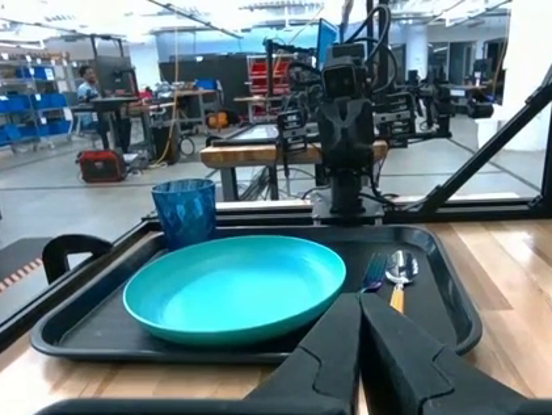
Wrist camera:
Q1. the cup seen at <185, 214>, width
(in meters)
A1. About 0.081 meters.

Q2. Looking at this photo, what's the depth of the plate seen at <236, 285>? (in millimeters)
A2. 550 millimeters.

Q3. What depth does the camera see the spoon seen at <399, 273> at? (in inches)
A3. It's 22.3 inches away.

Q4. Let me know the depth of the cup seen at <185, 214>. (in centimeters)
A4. Roughly 58.4 centimeters.

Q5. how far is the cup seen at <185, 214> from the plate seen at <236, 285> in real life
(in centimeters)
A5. Best guess: 12.6 centimeters.

